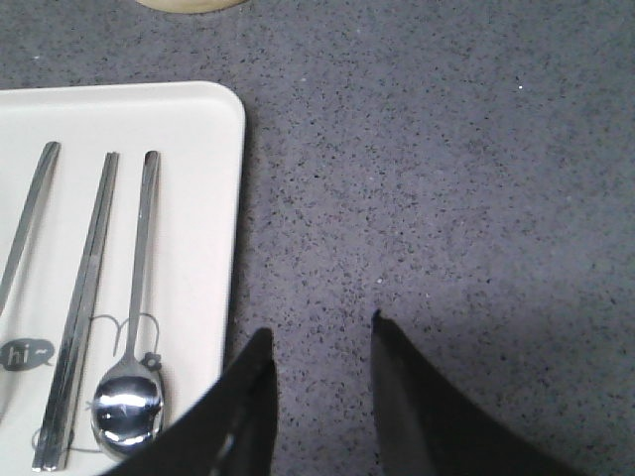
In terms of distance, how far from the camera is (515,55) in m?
0.339

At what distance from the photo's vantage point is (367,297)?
0.883ft

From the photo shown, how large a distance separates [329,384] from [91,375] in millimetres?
127

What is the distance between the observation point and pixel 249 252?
0.942 ft

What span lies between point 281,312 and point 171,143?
0.140 meters

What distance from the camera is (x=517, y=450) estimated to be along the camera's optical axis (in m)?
0.065

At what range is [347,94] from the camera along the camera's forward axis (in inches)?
13.18

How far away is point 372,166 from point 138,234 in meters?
0.150

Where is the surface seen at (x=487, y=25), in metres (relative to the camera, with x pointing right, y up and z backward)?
(0.124, 0.144, -0.353)

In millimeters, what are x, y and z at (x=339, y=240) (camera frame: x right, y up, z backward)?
(15, -8, -286)

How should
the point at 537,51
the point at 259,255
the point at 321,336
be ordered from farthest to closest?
the point at 537,51, the point at 259,255, the point at 321,336

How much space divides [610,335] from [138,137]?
0.993ft

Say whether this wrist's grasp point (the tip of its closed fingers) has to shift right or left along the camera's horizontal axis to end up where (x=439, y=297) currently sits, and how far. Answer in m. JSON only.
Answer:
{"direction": "right", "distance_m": 0.065}

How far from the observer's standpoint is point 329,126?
324 mm

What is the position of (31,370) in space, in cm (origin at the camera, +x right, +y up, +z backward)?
(-15.3, -7.8, -26.7)

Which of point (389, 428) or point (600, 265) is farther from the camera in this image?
point (600, 265)

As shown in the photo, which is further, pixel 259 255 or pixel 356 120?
pixel 356 120

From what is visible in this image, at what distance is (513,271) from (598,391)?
69 millimetres

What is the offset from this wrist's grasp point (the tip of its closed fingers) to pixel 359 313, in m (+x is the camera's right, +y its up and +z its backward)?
(0.022, -0.016, -0.149)

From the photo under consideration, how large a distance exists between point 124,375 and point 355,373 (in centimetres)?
11.7

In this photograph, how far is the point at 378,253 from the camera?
28.1 cm

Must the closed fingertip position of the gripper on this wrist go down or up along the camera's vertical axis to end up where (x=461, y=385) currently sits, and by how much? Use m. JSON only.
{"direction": "down", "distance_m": 0.047}

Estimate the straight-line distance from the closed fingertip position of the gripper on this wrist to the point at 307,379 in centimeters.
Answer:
14.4

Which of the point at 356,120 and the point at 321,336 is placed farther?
the point at 356,120

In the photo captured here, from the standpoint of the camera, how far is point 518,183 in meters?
0.294

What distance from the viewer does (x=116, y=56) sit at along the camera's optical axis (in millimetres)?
365

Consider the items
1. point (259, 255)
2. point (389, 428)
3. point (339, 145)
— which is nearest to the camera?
point (389, 428)
